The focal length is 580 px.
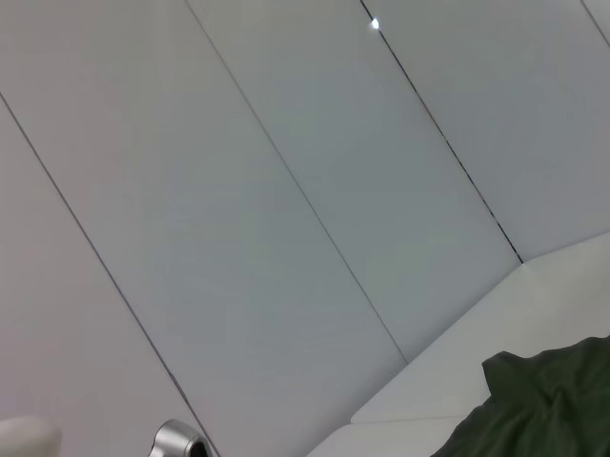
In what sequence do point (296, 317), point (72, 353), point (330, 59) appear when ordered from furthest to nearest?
point (330, 59) → point (296, 317) → point (72, 353)

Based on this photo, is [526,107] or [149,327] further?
[526,107]

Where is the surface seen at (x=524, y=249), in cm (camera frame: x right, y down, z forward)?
(47.1, 4.2, 127.4)

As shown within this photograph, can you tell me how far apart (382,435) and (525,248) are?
0.632m

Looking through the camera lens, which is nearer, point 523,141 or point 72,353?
point 72,353

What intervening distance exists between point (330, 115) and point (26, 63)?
0.544m

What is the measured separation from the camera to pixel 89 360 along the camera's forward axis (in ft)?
2.786

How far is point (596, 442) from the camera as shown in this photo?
1.617 feet

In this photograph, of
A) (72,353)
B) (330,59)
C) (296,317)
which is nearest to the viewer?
(72,353)

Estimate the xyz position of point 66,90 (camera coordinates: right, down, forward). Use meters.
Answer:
(-0.391, -0.225, 0.935)

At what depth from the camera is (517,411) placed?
625 millimetres

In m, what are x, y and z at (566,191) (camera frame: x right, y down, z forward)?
(0.502, -0.076, 1.139)

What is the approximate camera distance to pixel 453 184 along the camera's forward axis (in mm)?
1258

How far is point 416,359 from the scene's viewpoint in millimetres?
1081

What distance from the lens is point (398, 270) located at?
1152 millimetres

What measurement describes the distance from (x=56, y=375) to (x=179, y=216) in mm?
306

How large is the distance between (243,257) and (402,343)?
355 millimetres

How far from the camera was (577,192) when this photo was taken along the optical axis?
1.126 metres

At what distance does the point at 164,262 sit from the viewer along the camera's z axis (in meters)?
0.941

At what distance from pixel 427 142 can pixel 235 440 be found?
724 millimetres

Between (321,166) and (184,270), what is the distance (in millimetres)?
347

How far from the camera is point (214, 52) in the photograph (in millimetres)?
1075
